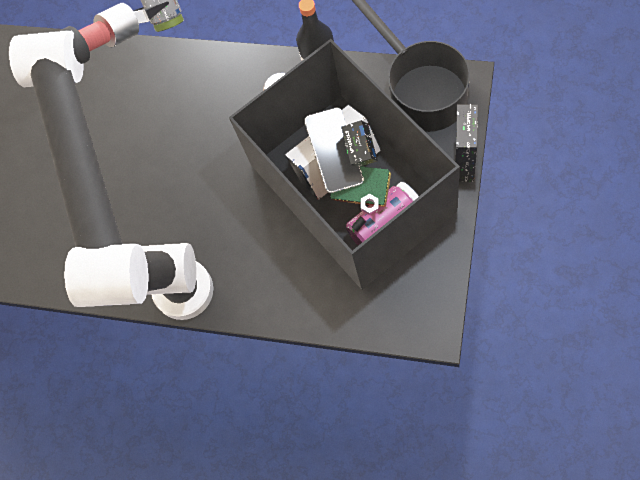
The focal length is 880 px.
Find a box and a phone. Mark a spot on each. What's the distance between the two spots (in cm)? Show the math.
Box: pixel (359, 143), depth ≈ 166.7 cm
Phone: pixel (332, 150), depth ≈ 173.1 cm
Offset across the image ≈ 5.1 cm
Depth offset = 173.1 - 166.7 = 6.4 cm
Distance = √(offset across the image² + depth offset²) = √(5.1² + 6.4²) = 8.2 cm
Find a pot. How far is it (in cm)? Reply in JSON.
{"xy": [424, 77], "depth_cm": 194.2}
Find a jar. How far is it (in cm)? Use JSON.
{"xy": [165, 14], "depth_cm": 176.2}
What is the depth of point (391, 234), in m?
1.65
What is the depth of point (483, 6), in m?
3.07
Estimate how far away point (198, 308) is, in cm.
179.2
